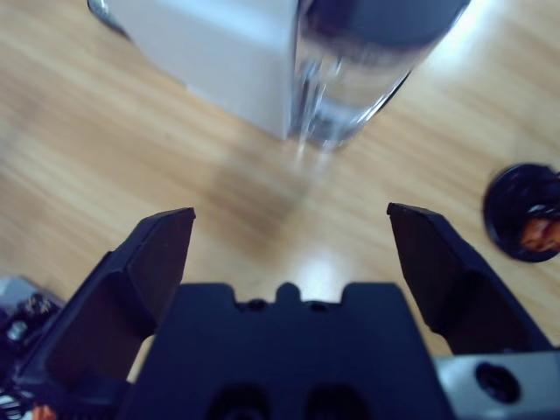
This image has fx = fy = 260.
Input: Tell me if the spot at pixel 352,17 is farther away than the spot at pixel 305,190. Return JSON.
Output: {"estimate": false}
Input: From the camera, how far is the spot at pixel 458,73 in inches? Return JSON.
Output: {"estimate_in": 11.5}
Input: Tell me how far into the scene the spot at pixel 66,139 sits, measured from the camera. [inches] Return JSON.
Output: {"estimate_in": 11.4}
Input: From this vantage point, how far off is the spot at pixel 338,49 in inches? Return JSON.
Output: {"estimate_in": 5.2}
